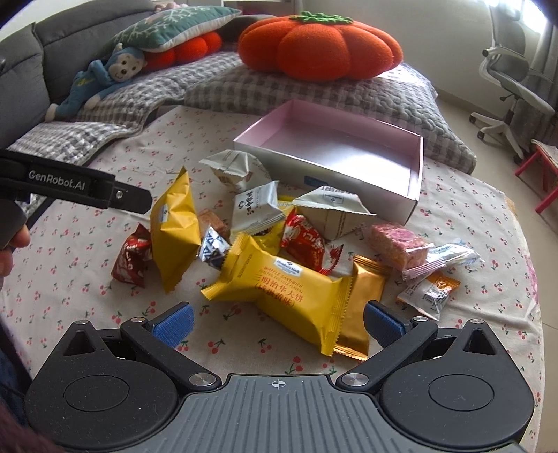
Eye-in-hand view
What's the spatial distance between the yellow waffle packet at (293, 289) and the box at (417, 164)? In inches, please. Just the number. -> 11.2
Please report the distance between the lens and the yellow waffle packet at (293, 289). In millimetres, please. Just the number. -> 205
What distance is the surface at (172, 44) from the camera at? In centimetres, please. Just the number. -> 51.8
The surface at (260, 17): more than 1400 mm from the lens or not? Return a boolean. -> False
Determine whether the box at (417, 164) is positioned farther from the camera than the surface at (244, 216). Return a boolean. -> True
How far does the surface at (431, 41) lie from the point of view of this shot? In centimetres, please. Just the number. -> 132.6
